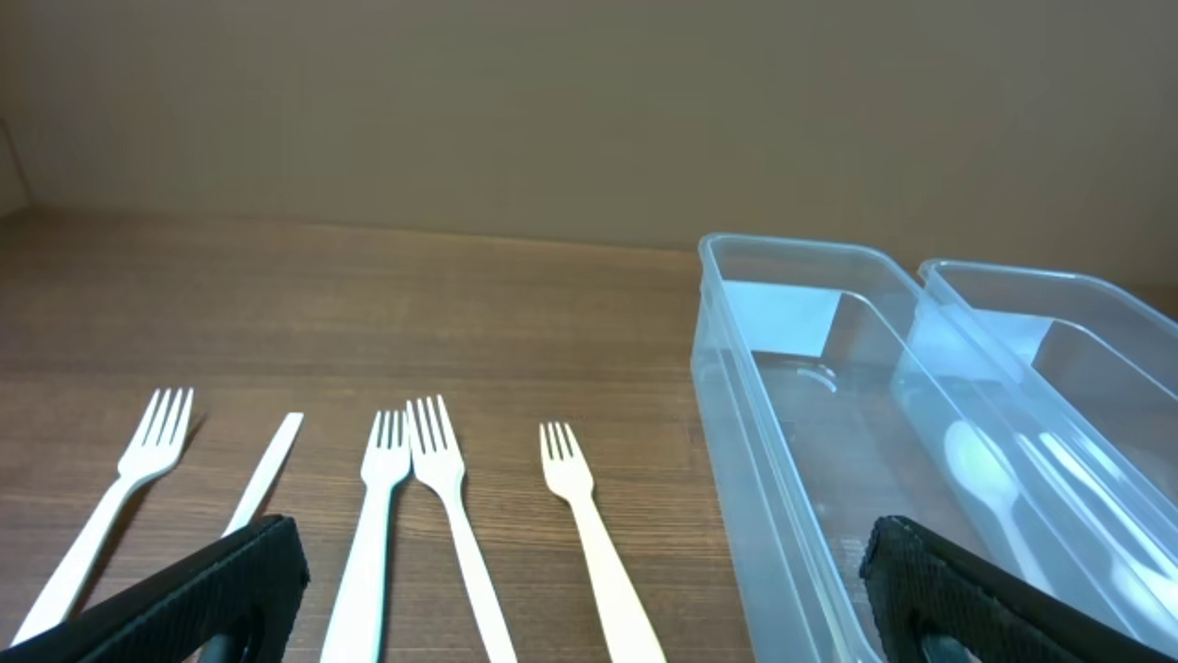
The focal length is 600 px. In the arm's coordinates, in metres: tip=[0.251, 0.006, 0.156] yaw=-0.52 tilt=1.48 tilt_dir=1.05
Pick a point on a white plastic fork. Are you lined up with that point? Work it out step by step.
White plastic fork: pixel (150, 459)
Spot straight below the gripper: below the picture
Offset right in the picture ≈ -0.228 m
Offset up in the picture ≈ 0.174 m
Picture right, in the arm's axes = (cos(yaw), sin(yaw)) = (cos(-0.52), sin(-0.52)) = (0.868, -0.497)
Picture up, in the arm's axes = (-sin(yaw), cos(yaw)) = (0.497, 0.868)
Move = offset right × picture right + offset up × picture up = -0.228 × (0.868, -0.497) + 0.174 × (0.497, 0.868) = (-0.111, 0.264) m
New position = tip + move = (0.251, 0.006) + (-0.111, 0.264) = (0.140, 0.270) m
Length of the move = √((-0.111)² + 0.264²) = 0.286 m
Lined up (within 0.02 m)? 0.286 ≥ 0.02, so no
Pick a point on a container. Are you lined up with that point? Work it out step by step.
Container: pixel (869, 417)
Spot straight below the gripper: below the picture
Offset right in the picture ≈ 0.208 m
Offset up in the picture ≈ 0.259 m
Picture right, in the arm's axes = (cos(yaw), sin(yaw)) = (cos(-0.52), sin(-0.52)) = (0.868, -0.497)
Picture up, in the arm's axes = (-sin(yaw), cos(yaw)) = (0.497, 0.868)
Move = offset right × picture right + offset up × picture up = 0.208 × (0.868, -0.497) + 0.259 × (0.497, 0.868) = (0.309, 0.121) m
New position = tip + move = (0.251, 0.006) + (0.309, 0.121) = (0.560, 0.127) m
Length of the move = √(0.309² + 0.121²) = 0.332 m
Lined up (within 0.02 m)? 0.332 ≥ 0.02, so no
